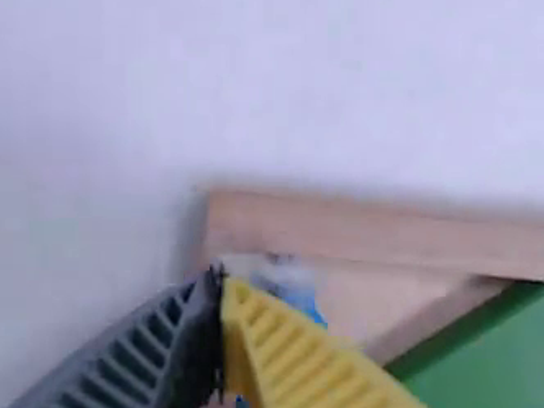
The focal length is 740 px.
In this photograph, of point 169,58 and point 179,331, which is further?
point 169,58

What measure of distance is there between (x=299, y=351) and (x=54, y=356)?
0.06 m

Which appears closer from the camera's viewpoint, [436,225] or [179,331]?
[179,331]

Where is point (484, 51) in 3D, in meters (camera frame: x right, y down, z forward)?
(0.039, -0.028, 0.135)

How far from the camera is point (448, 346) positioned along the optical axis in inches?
5.30

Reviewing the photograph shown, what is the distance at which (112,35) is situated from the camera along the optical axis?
0.13 metres

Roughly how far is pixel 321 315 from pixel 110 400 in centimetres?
5.0

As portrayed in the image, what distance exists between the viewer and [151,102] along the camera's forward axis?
134 mm

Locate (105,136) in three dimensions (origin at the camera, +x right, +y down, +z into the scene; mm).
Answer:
(-30, -12, 134)

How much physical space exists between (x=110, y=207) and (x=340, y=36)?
0.05 metres

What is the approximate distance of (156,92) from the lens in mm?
134

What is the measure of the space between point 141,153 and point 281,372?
0.170 ft

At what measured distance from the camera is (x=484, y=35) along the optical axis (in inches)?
5.29

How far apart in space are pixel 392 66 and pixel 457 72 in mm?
12

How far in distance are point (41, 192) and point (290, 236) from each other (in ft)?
0.15

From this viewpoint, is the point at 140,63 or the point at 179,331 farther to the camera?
the point at 140,63

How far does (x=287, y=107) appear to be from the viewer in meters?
0.14

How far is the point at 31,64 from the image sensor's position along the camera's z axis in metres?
0.13

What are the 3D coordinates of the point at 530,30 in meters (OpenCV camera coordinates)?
(0.047, -0.032, 0.135)

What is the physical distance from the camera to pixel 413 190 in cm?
13.8

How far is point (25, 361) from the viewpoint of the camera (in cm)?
14.0
